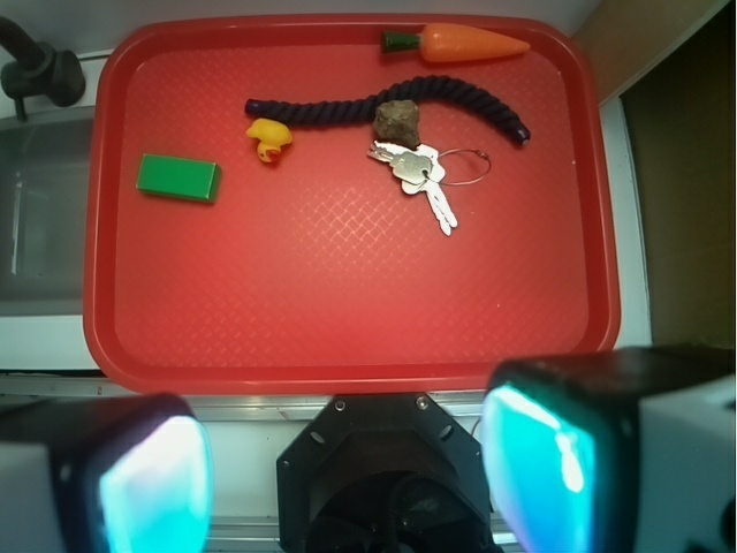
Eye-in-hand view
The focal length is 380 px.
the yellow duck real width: 2.9 centimetres
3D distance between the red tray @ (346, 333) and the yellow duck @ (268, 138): 15.6 centimetres
